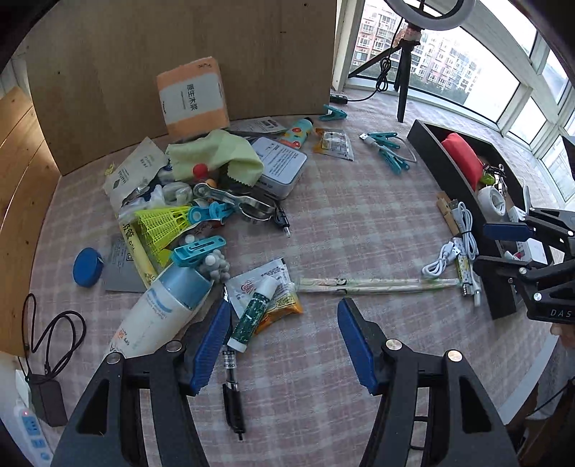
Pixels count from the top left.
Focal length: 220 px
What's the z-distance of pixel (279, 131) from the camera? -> I'd say 29.9 centimetres.
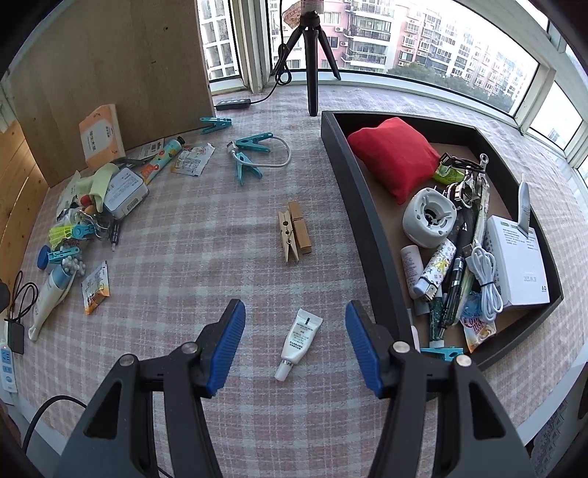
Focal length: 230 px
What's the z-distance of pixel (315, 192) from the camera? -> I'd say 26.8 centimetres.
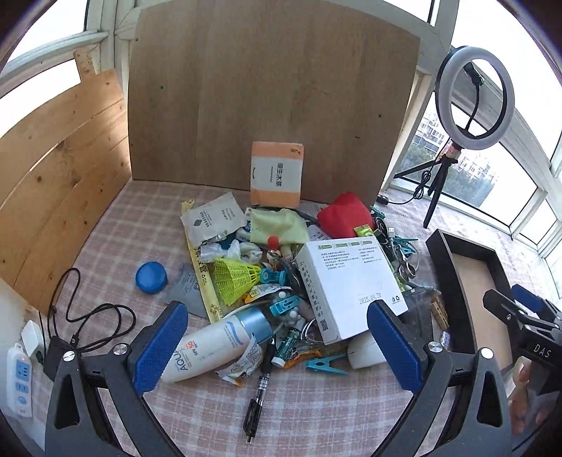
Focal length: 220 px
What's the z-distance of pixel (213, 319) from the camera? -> I'd say 24.9 centimetres.
